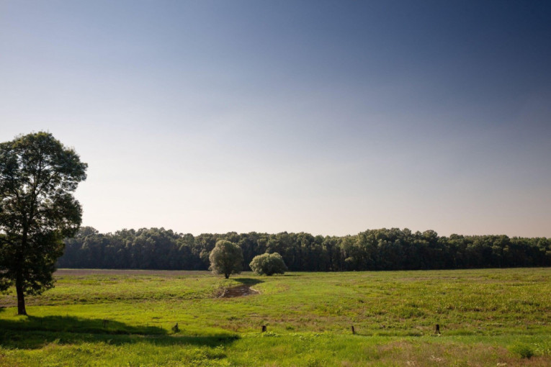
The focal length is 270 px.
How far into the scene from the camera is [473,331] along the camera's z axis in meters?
29.6

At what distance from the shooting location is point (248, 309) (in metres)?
43.1

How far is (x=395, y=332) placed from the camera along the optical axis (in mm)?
29594

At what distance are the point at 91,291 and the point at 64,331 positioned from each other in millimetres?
39032

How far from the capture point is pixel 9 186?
32000 millimetres

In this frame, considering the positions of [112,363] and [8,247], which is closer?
[112,363]

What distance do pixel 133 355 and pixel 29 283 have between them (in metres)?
23.9

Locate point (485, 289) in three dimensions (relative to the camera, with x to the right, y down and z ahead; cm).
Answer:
(4188, 2116, 5453)

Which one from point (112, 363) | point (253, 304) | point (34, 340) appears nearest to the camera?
point (112, 363)

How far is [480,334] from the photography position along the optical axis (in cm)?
2848

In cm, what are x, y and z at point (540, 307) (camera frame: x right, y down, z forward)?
(3775, 1770, 3900)

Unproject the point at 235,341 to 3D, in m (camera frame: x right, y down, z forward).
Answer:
(-3.50, 13.72, 23.77)

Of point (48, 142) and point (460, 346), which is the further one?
point (48, 142)

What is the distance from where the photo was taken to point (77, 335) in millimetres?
25234

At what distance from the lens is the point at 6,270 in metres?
32.3

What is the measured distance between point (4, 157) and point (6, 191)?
157 inches

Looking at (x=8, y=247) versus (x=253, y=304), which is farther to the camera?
(x=253, y=304)

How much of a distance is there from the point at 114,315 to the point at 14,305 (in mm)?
19872

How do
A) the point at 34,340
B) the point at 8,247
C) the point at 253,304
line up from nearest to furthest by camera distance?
1. the point at 34,340
2. the point at 8,247
3. the point at 253,304

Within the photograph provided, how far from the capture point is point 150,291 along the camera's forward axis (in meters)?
62.2

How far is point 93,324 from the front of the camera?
30516 millimetres

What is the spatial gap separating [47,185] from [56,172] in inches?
75.7

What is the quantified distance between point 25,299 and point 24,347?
37907 millimetres
